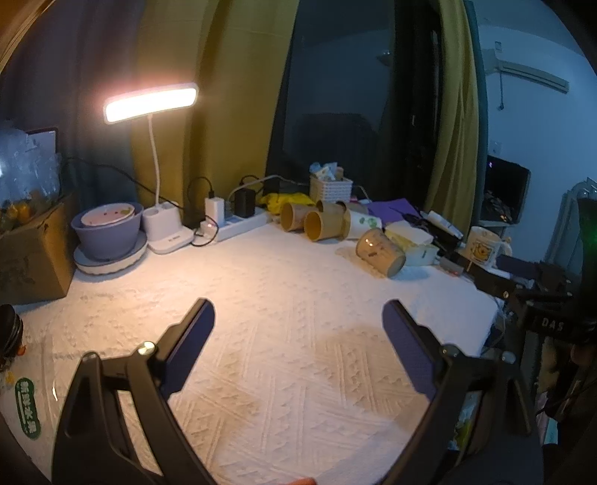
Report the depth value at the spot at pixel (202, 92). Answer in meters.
0.391 m.
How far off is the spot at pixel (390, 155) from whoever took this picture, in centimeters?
113.5 cm.
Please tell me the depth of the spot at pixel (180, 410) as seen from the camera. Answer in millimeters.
153 mm.
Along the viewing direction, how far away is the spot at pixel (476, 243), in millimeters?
438 mm.
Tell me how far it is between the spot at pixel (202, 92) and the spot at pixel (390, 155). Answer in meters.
1.058 m.
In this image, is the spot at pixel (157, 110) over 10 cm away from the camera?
Yes.
